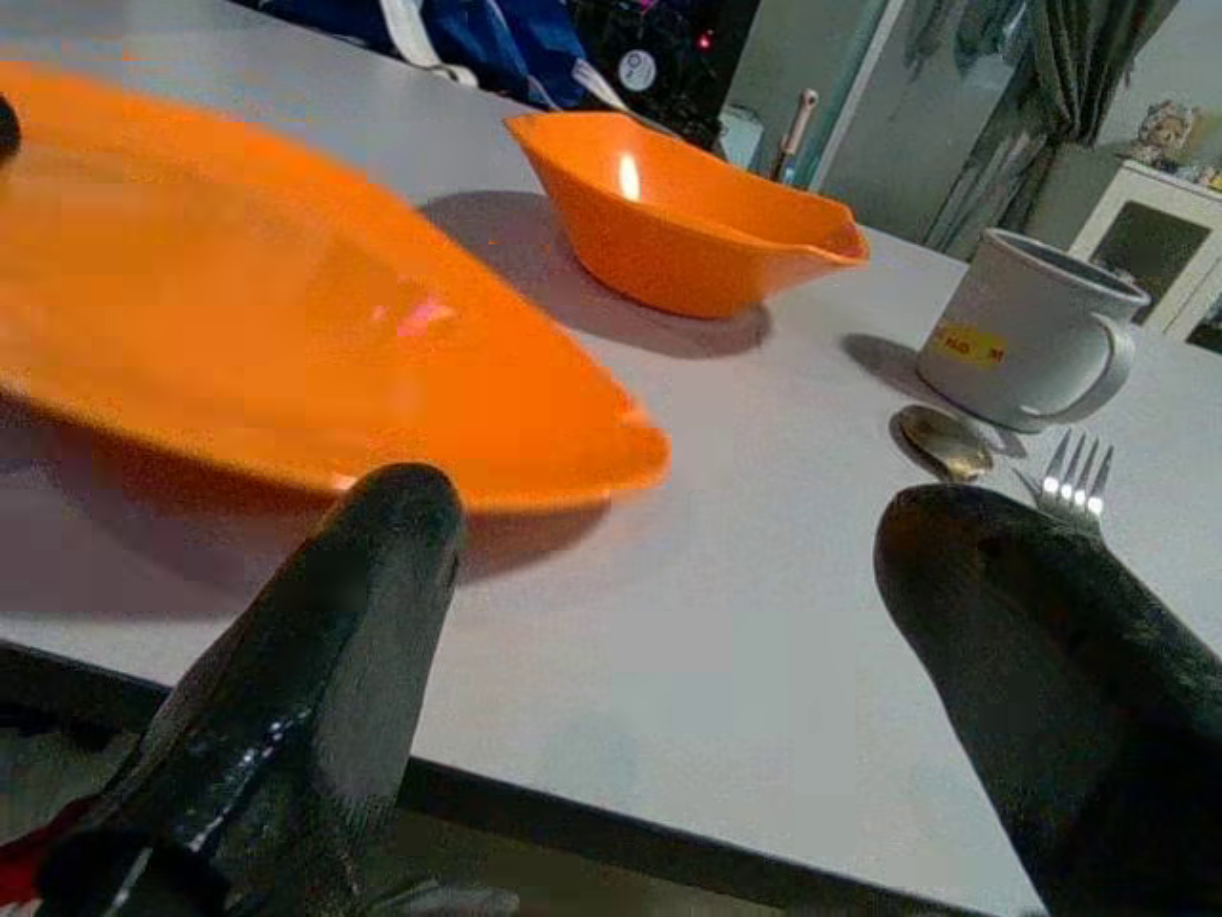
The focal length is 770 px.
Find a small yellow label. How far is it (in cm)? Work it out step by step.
Location: (974, 344)
Endpoints: (934, 331), (1004, 357)
Span in the image = √((1004 - 934)² + (357 - 331)²) = 75 px
Real span ≈ 3.8 cm
Depth = focal length × real span / span in the image = 770 × 3.8 / 75 = 39.0 cm
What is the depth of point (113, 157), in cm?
25.3
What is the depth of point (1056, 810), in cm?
7.1
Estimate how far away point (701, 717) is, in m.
0.165
